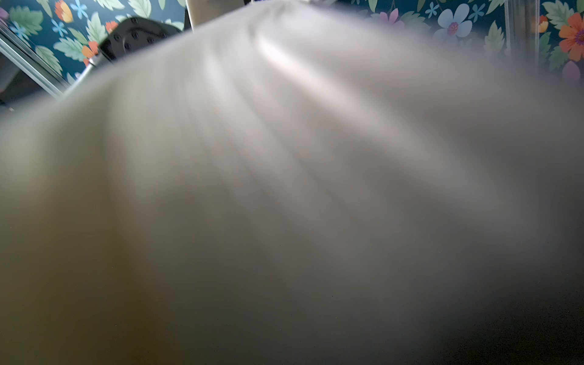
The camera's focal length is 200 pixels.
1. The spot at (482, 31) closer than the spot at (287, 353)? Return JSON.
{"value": false}
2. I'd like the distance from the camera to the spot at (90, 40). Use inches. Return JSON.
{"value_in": 18.9}
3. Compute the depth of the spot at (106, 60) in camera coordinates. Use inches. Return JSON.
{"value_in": 7.7}
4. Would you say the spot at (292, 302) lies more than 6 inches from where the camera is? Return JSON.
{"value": false}
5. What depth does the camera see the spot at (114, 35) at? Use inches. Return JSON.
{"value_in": 7.7}
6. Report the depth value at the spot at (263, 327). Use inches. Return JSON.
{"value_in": 2.6}
